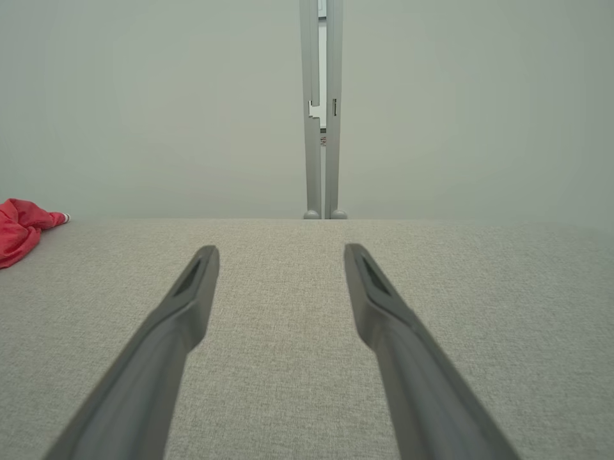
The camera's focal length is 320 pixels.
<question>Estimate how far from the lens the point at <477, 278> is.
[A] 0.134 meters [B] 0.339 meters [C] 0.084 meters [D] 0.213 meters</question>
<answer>B</answer>
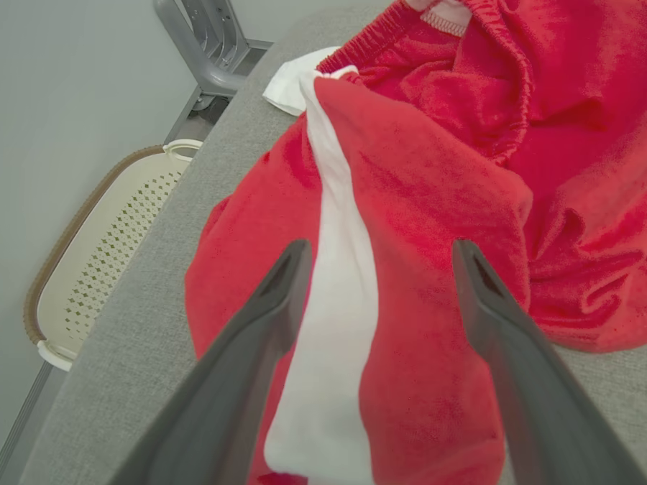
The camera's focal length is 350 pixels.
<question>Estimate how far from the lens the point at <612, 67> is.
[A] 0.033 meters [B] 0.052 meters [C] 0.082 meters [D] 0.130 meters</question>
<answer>D</answer>
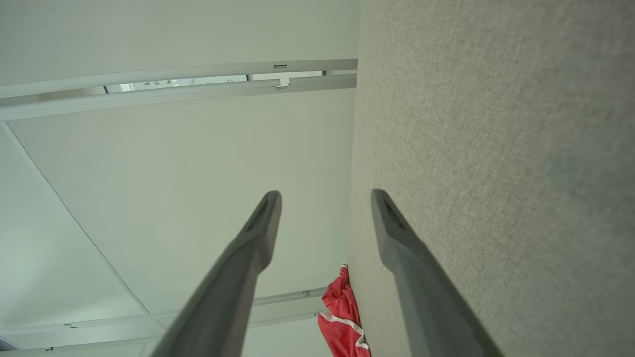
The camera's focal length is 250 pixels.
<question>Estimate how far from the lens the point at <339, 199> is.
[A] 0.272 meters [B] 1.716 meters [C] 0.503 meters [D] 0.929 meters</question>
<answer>D</answer>
